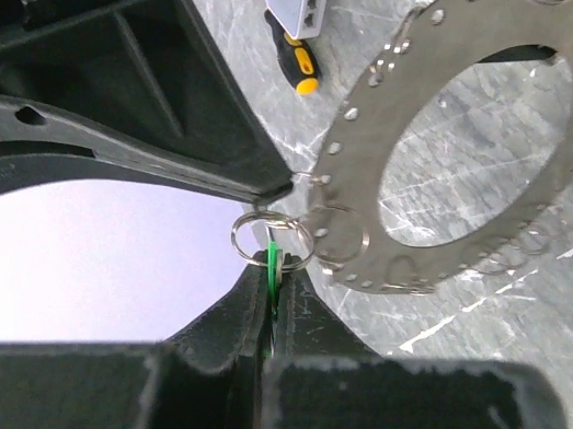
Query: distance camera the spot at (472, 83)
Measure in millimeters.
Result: 273 millimeters.
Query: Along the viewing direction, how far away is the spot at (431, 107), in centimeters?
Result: 31.1 centimeters.
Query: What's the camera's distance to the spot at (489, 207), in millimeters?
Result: 287 millimeters.
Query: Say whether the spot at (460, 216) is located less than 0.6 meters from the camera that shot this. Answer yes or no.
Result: Yes.
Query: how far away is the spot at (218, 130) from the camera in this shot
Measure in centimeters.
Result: 15.0 centimeters.
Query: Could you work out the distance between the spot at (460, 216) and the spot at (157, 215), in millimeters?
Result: 541 millimeters.
